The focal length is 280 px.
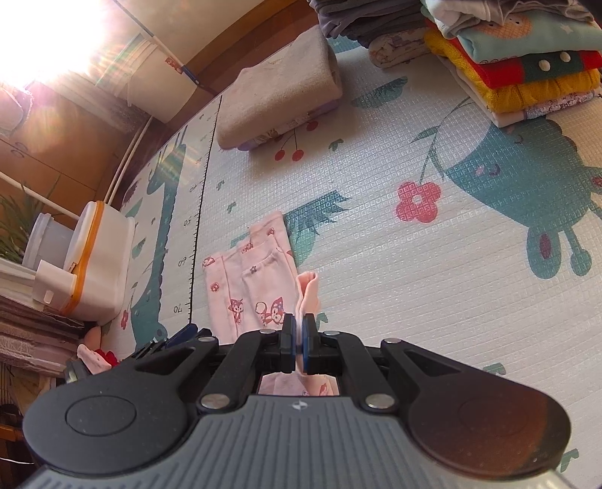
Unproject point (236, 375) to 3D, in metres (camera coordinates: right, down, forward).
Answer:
(-0.016, 0.033, 0.070)

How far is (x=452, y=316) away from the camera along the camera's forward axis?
234 mm

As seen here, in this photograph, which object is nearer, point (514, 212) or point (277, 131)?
point (514, 212)

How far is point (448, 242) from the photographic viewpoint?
26.1cm

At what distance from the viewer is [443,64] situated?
0.32 metres

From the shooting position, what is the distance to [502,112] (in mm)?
228

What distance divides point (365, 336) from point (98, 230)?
2.743 ft

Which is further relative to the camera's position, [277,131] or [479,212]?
[277,131]

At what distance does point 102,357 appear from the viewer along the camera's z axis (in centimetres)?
54.2

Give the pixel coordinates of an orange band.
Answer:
(86, 256)

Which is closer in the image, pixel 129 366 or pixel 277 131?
pixel 129 366

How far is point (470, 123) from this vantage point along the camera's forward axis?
0.28 m

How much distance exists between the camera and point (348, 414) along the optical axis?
0.168ft

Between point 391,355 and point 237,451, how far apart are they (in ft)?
0.18

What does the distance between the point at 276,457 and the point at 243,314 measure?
355 mm

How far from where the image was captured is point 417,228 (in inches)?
11.32

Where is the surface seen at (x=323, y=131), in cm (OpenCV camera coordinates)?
(4.5, -20.5, 43.7)

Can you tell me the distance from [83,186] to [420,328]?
175.3 cm
